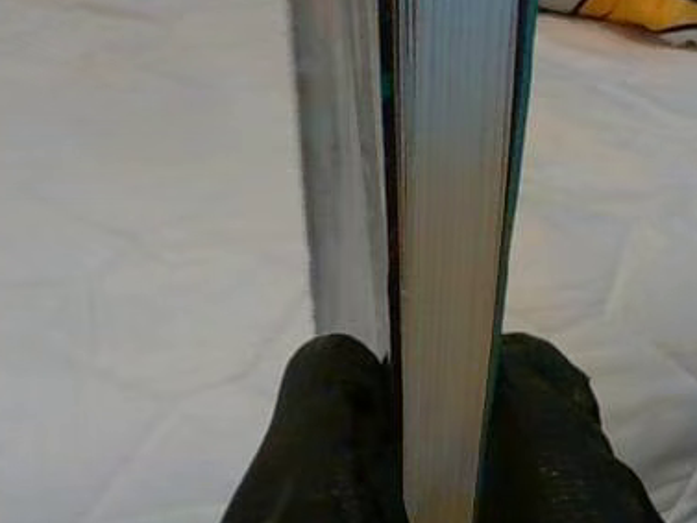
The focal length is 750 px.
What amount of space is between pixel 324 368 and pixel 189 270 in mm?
349

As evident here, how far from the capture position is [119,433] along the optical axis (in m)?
0.334

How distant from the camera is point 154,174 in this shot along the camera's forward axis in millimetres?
495

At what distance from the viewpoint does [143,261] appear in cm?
42.2

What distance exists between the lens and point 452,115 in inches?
2.43

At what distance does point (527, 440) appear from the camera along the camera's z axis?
0.065 m

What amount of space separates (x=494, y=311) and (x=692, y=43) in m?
0.665

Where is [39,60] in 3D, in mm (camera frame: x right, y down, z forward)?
(-261, -170, 647)

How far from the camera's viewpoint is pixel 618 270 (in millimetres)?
424

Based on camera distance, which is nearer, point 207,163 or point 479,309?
point 479,309

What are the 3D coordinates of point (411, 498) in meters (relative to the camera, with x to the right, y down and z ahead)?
(0.006, 0.022, 0.069)

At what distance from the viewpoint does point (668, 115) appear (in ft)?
1.818

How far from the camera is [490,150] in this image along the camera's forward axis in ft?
0.205

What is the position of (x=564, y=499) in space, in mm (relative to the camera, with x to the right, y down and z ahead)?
(18, 20, 60)

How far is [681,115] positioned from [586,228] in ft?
0.560

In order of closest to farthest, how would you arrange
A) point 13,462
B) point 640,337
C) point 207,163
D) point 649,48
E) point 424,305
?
point 424,305
point 13,462
point 640,337
point 207,163
point 649,48

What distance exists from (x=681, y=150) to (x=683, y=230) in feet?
0.295

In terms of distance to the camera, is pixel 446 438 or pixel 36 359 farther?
pixel 36 359

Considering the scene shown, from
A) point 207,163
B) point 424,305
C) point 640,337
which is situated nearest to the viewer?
point 424,305

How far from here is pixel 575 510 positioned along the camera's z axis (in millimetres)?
59

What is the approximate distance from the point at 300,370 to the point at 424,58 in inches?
1.45

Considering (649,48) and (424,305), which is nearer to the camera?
(424,305)

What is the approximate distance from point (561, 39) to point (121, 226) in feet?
1.399
